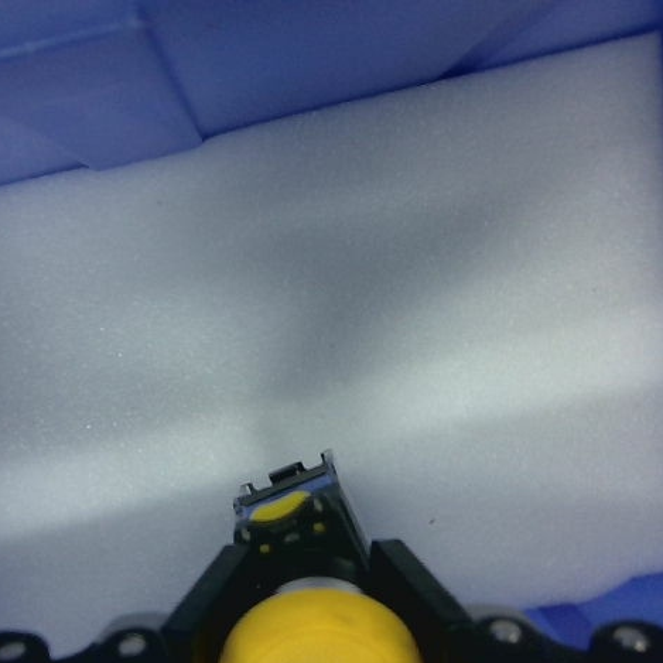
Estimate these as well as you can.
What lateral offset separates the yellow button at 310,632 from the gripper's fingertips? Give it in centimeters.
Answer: Left 0.4 cm.
